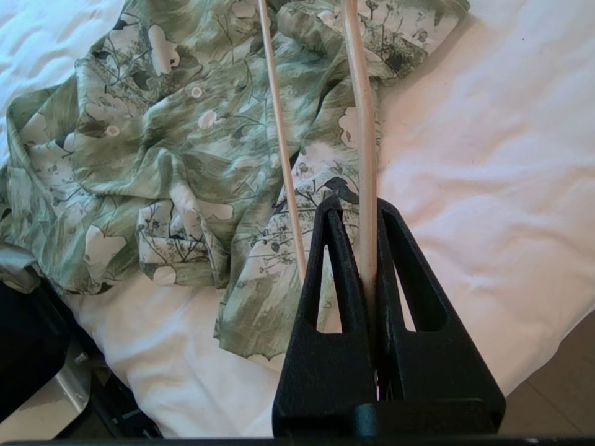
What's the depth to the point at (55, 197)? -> Depth: 0.440 meters.
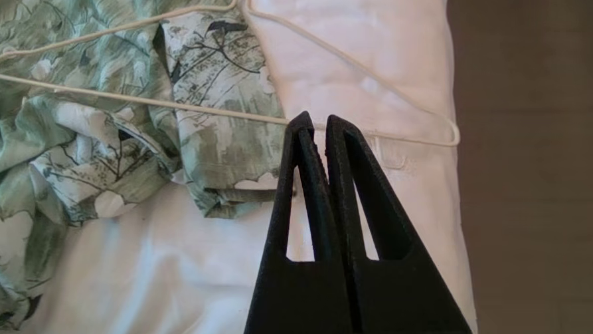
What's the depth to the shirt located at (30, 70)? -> Depth: 0.385 meters.
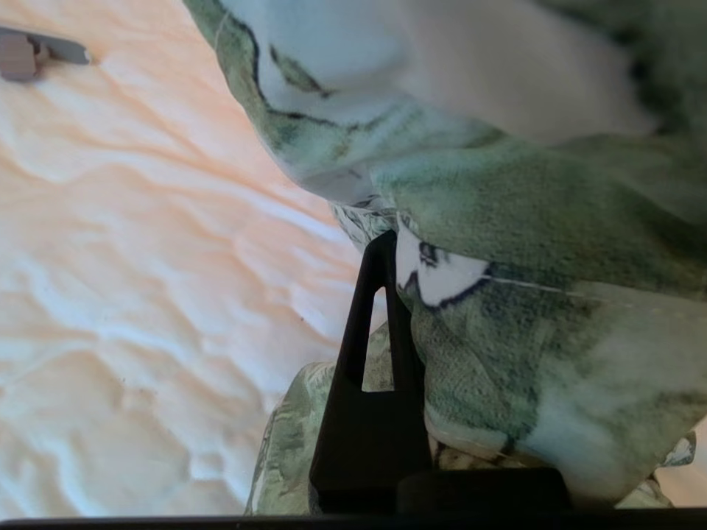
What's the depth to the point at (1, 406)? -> Depth: 0.301 meters.
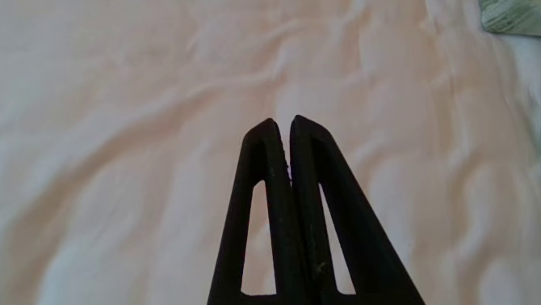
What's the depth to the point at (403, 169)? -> Depth: 0.358 meters.
